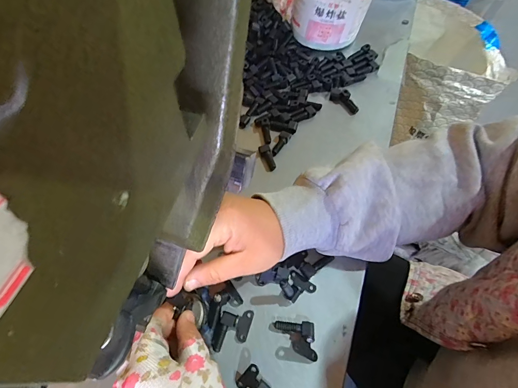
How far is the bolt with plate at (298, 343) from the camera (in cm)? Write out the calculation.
Edge pixels: (276, 320), (316, 361)
Actual size ≈ 5.3 cm
Size in pixels = sqrt((316 - 276)^2 + (361 - 320)^2) = 57 px
Focal length ≈ 320 px
Depth = focal length * actual size / size in pixels = 320 * 5.3 / 57 = 29.8 cm
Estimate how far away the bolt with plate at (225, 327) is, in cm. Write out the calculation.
Edge pixels: (252, 310), (214, 352)
Actual size ≈ 5.3 cm
Size in pixels = sqrt((252 - 214)^2 + (352 - 310)^2) = 57 px
Depth = focal length * actual size / size in pixels = 320 * 5.3 / 57 = 29.8 cm
